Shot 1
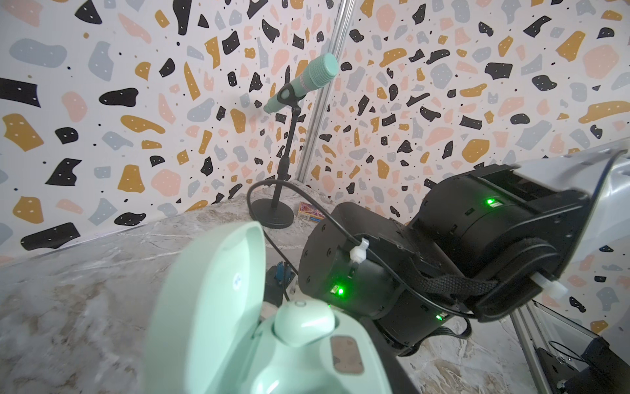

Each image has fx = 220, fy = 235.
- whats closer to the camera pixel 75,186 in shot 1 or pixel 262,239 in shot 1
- Should be pixel 262,239 in shot 1.
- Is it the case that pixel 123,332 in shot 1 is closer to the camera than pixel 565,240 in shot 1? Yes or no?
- no
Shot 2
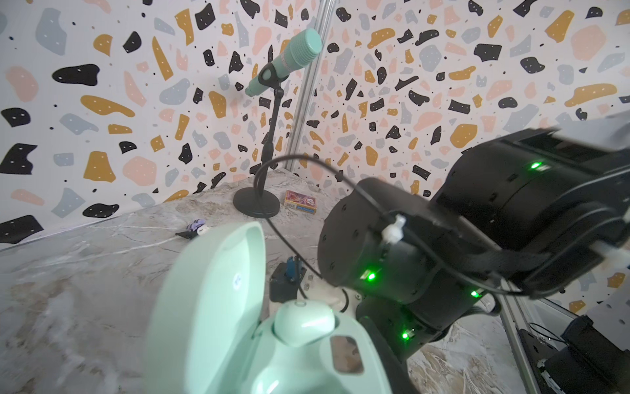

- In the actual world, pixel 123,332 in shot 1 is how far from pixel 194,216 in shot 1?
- Roughly 9.9 inches.
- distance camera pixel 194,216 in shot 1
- 18.9 inches, roughly.
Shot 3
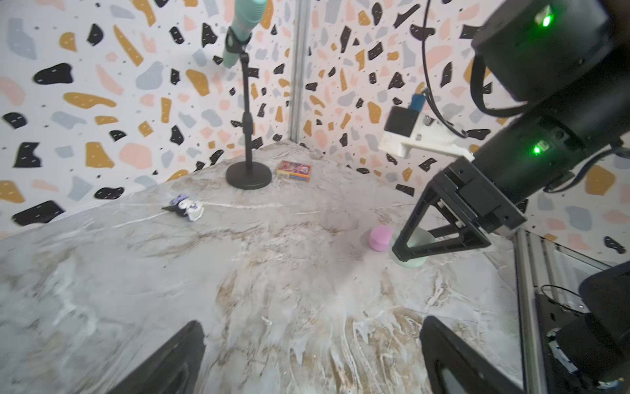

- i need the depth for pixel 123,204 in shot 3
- 17.3 inches from the camera.
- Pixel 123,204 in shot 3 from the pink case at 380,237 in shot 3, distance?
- I get 20.1 inches.
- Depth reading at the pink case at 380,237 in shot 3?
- Around 16.8 inches.
